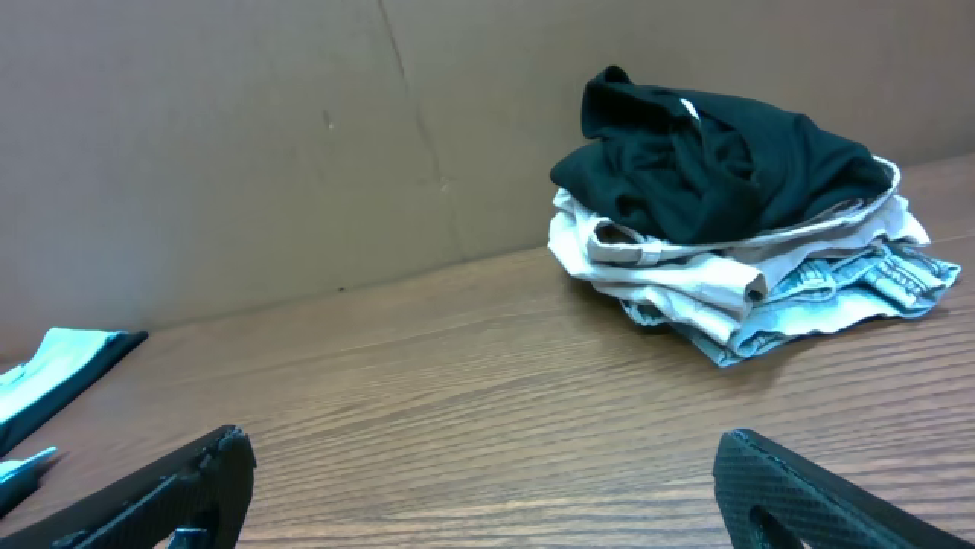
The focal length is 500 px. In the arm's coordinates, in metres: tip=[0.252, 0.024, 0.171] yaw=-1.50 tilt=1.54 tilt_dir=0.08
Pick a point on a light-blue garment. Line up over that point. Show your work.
Light-blue garment: pixel (885, 282)
Where the gripper would land: below the picture
Gap right in the picture ≈ 0.247 m
Gap up in the picture ≈ 0.238 m
Picture right, in the arm's axes = (cos(yaw), sin(yaw)) = (cos(-1.50), sin(-1.50)) = (0.071, -0.997)
Picture up, in the arm's axes = (-sin(yaw), cos(yaw)) = (0.997, 0.071)
Move = gap right * picture right + gap up * picture up = 0.247 * (0.071, -0.997) + 0.238 * (0.997, 0.071) = (0.255, -0.229) m
Goal = tip + move = (0.252, 0.024) + (0.255, -0.229) = (0.507, -0.205) m
Distance to move = sqrt(0.255^2 + (-0.229)^2) = 0.343 m
Lined up already (within 0.02 m)? 0.343 >= 0.02, so no
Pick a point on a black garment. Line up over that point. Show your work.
Black garment: pixel (722, 177)
Where the gripper would land: below the picture
Gap right in the picture ≈ 0.151 m
Gap up in the picture ≈ 0.263 m
Picture right, in the arm's axes = (cos(yaw), sin(yaw)) = (cos(-1.50), sin(-1.50)) = (0.071, -0.997)
Picture up, in the arm's axes = (-sin(yaw), cos(yaw)) = (0.997, 0.071)
Move = gap right * picture right + gap up * picture up = 0.151 * (0.071, -0.997) + 0.263 * (0.997, 0.071) = (0.273, -0.132) m
Goal = tip + move = (0.252, 0.024) + (0.273, -0.132) = (0.525, -0.108) m
Distance to move = sqrt(0.273^2 + (-0.132)^2) = 0.303 m
Lined up already (within 0.02 m)? 0.303 >= 0.02, so no
